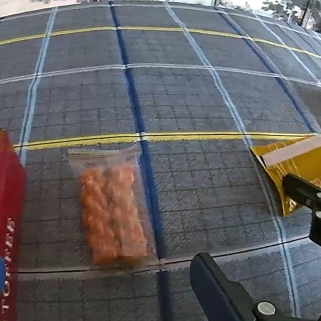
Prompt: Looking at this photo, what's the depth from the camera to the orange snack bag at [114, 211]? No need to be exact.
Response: approximately 6 inches

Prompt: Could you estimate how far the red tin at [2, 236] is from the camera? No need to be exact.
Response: approximately 5 inches

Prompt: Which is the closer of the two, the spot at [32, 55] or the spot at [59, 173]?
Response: the spot at [59, 173]

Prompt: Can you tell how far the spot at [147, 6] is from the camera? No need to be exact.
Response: approximately 16 inches

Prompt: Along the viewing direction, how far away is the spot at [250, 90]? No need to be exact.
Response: approximately 11 inches

